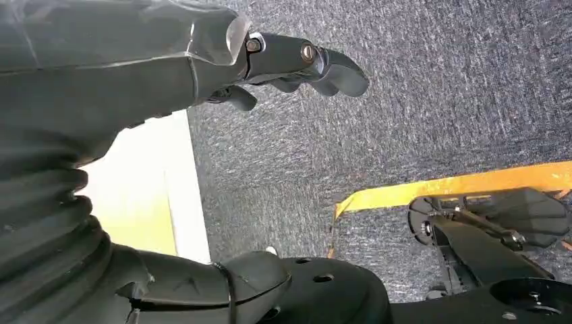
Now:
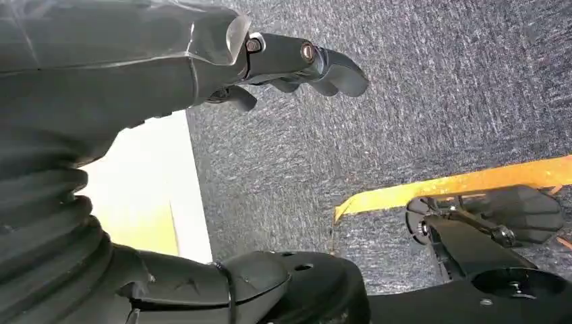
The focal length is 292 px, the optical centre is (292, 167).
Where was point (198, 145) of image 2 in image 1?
[197, 137]
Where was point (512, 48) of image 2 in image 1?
[525, 47]
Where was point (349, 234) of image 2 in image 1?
[349, 231]
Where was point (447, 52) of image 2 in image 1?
[457, 50]
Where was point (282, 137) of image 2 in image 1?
[284, 131]
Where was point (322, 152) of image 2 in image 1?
[325, 148]
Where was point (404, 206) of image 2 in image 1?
[406, 205]
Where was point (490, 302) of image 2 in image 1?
[513, 316]
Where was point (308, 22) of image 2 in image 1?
[314, 15]
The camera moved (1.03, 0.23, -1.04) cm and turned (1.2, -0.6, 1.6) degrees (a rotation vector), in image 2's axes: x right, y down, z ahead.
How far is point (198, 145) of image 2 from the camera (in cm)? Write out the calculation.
Match in image 1: (197, 137)
Lens distortion: small
Without the rotation = (197, 137) rotated by (-1.2, 0.6, -1.6) degrees = (200, 146)
Disparity in x = 200 − 198 = 2 px, too small to triangulate
Estimated depth ≈ 96.3 cm
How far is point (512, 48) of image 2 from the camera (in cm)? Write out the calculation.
Match in image 1: (525, 47)
Lens distortion: small
Without the rotation = (525, 47) rotated by (-1.2, 0.6, -1.6) degrees = (525, 47)
Disparity in x = 525 − 512 = 13 px
Pixels from centre = 525 − 292 = 233 px
Depth = (focal length × move right − pixels from centre × move ahead) ÷ disparity = (292 × 1.03 − 233 × (-1.04)) ÷ 13 = (300.76 − (-242.32)) ÷ 13 = 543.08 ÷ 13 = 41.8 cm
